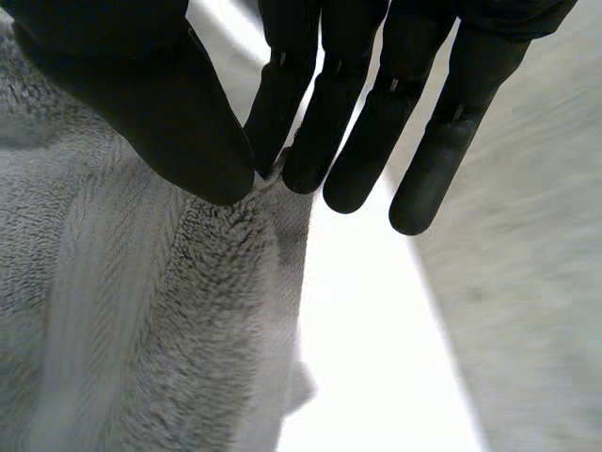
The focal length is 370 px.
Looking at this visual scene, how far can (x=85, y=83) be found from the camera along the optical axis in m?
0.068

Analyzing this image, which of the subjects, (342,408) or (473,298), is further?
(473,298)

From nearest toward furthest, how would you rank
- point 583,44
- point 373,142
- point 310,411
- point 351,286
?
point 373,142
point 310,411
point 351,286
point 583,44

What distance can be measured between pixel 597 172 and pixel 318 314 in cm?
43.7

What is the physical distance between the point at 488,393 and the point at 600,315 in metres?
0.184

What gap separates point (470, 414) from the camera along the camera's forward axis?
21.31 inches

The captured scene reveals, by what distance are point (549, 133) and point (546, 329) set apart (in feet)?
0.922

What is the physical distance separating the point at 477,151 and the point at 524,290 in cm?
22.9

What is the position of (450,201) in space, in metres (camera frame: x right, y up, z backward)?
(0.255, 0.035, -0.620)

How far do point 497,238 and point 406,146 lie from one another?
231 millimetres

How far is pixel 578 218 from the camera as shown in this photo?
501 millimetres

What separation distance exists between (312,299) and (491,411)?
37.7cm

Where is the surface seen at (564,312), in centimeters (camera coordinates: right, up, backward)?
(36.2, -12.1, -49.7)

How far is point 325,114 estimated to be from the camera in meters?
0.133

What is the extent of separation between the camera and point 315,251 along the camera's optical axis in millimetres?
403

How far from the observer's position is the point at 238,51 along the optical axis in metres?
0.445

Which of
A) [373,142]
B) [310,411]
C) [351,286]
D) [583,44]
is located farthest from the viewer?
[583,44]

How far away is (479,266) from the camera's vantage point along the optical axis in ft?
1.889

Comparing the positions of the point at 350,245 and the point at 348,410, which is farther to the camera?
the point at 350,245

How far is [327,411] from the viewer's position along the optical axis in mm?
315

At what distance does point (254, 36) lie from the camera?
1.625 feet

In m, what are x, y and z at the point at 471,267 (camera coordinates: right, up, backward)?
(0.275, -0.071, -0.583)

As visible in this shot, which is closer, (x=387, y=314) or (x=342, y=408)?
(x=342, y=408)
